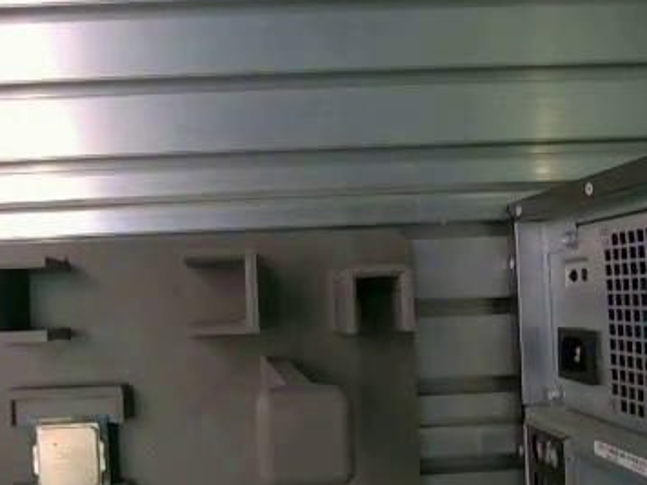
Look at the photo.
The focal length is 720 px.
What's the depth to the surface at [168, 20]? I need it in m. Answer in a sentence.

In this image, the depth of the surface at [168, 20] is roughly 0.369 m.

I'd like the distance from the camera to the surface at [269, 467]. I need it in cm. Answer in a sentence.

The surface at [269, 467] is at a depth of 21.3 cm.

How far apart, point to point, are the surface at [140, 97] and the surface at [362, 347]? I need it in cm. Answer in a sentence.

The actual distance between the surface at [140, 97] and the surface at [362, 347] is close to 17.0 cm.

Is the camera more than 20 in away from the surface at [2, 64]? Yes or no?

no

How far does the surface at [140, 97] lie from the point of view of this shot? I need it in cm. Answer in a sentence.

The surface at [140, 97] lies at roughly 36.4 cm from the camera.

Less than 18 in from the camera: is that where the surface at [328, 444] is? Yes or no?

yes

